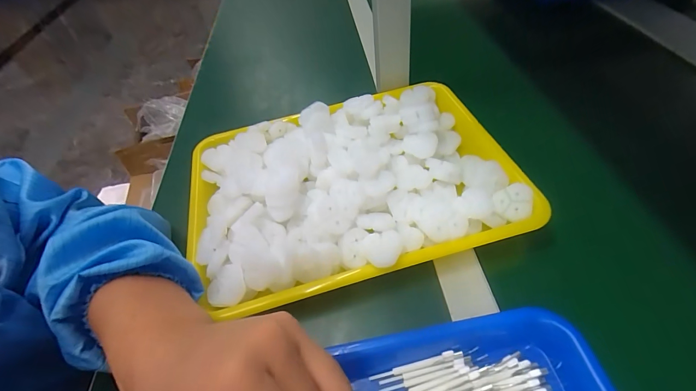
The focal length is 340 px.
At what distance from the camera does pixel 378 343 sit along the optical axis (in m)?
0.245

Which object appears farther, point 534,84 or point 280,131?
point 534,84

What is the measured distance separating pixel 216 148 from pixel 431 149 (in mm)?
250

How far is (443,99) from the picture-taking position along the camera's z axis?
0.434 m

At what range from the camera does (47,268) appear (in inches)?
9.18

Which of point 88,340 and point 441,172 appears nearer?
point 88,340

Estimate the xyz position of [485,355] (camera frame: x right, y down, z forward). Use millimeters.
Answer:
(101, 118, 248)

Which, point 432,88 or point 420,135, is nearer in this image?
point 420,135

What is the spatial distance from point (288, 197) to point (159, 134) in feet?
2.307

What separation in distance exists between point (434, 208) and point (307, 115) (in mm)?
188

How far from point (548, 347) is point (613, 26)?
0.712 m

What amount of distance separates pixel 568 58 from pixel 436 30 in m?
0.365

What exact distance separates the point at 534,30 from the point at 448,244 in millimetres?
663

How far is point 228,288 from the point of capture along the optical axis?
0.945 ft

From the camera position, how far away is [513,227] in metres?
0.297

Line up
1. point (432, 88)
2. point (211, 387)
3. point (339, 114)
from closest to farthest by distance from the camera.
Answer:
point (211, 387) → point (339, 114) → point (432, 88)

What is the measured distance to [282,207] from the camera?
12.84 inches

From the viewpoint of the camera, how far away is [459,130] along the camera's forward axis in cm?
41.3

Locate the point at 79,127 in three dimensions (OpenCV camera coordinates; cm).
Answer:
(-121.4, -30.8, 152.6)

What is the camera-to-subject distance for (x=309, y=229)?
316 millimetres

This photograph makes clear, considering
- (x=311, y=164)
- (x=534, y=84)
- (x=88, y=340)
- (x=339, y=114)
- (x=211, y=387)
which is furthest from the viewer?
(x=534, y=84)

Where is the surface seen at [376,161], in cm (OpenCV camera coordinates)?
(3.0, -3.5, 35.0)

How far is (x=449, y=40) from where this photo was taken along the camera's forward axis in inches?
39.00
